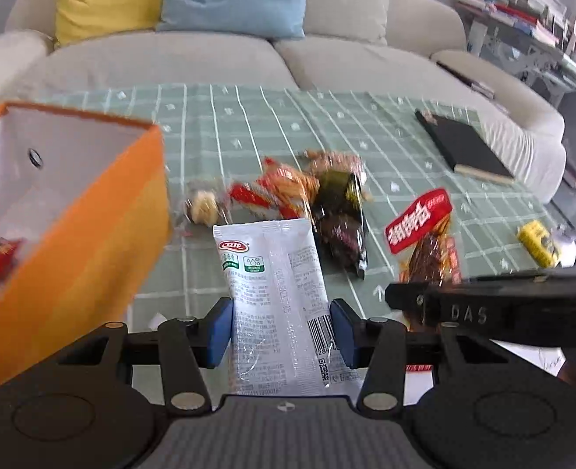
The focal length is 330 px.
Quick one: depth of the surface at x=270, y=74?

62.3 cm

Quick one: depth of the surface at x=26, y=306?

11.8 cm

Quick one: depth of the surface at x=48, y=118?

22.6 cm

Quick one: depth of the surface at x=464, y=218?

38.3 cm

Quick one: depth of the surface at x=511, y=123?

77.9 cm

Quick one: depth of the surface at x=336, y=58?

74.7 cm

